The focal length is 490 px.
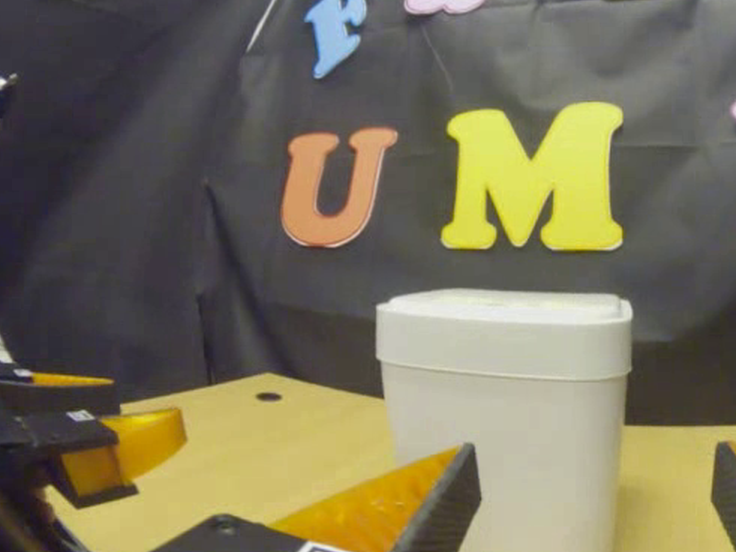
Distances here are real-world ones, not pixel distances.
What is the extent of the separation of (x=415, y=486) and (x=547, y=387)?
216 mm

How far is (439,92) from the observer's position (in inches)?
38.21

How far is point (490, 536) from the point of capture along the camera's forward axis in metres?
0.356

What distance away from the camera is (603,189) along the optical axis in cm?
75.4

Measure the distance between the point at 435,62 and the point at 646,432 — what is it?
966 millimetres

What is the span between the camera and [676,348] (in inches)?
26.30

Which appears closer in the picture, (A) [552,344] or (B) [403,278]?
(A) [552,344]

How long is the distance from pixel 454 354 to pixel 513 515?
0.538ft

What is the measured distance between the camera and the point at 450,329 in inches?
13.56

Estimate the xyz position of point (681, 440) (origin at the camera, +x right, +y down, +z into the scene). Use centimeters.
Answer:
(47.3, 32.4, 61.8)

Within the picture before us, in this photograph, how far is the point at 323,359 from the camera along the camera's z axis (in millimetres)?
1113

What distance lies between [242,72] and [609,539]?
1.528 meters

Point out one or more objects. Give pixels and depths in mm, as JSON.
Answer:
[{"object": "garbage bin", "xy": [505, 429], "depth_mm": 333}]

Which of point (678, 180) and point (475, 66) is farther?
point (475, 66)

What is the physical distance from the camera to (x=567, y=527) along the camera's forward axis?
1.059ft

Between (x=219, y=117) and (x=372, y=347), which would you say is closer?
(x=372, y=347)

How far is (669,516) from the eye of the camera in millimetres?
420

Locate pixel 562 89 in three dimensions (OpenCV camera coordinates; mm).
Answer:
(350, -414, 808)
